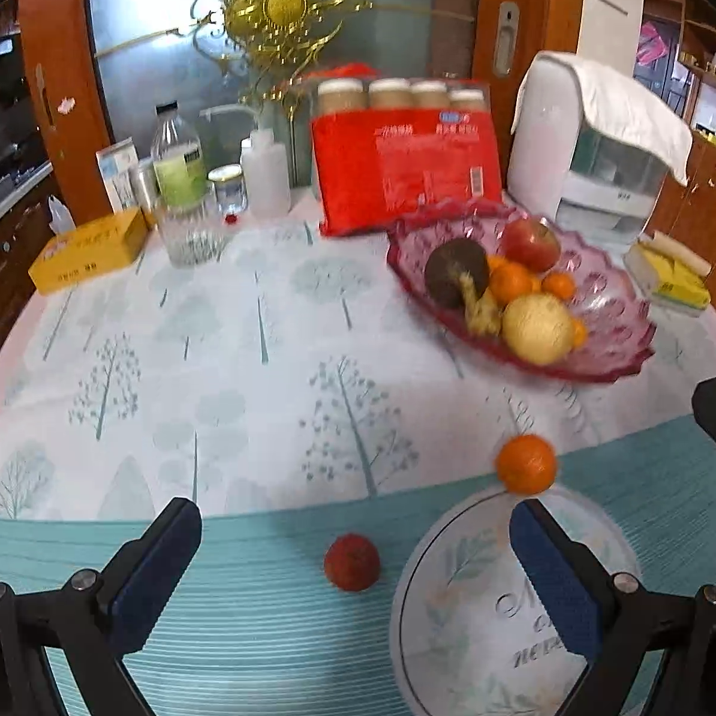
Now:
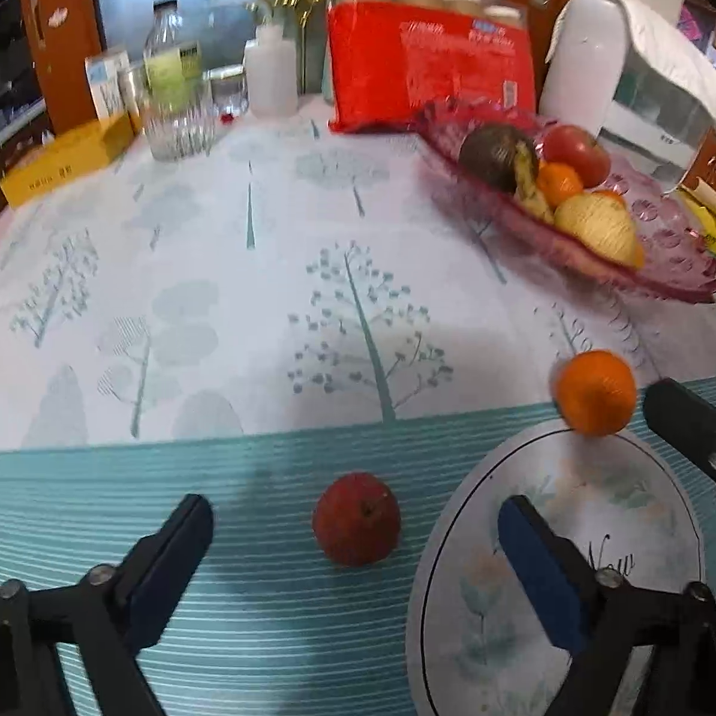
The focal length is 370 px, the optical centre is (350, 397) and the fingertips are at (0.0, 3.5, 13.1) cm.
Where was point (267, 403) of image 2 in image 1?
[288, 487]
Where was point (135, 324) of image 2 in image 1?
[183, 426]
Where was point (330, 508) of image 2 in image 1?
[331, 556]
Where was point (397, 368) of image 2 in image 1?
[378, 458]
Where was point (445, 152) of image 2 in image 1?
[408, 278]
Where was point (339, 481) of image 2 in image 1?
[338, 539]
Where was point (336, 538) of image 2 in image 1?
[337, 574]
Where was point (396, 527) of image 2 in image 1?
[377, 567]
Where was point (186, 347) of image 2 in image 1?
[225, 445]
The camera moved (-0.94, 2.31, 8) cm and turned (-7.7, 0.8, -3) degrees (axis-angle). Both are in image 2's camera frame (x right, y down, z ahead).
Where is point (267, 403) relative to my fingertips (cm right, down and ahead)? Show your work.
Match in image 1: (288, 487)
Lens distortion: too large to triangulate
Depth by eye ~ 17.3 cm
Right of the camera = (x - centre x) * depth / focal length = (267 - 350) * 17.3 / 370 = -3.9 cm
Down from the camera = (y - centre y) * depth / focal length = (403 - 397) * 17.3 / 370 = 0.3 cm
Offset = (right, down, depth) - fingertips = (-3.9, 0.3, 17.3) - (0.0, 3.5, 13.1) = (-3.9, -3.2, 4.2) cm
Would closing now pinch that exact spot? no
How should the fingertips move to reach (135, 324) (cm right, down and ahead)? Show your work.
Match in image 1: (183, 426)
Lens distortion: too large to triangulate
Depth by eye ~ 19.2 cm
Right of the camera ~ -12.9 cm
Down from the camera ~ -4.4 cm
Offset = (right, down, depth) - fingertips = (-12.9, -4.4, 19.2) - (0.0, 3.5, 13.1) = (-12.9, -7.9, 6.1) cm
Would closing now pinch that exact spot? no
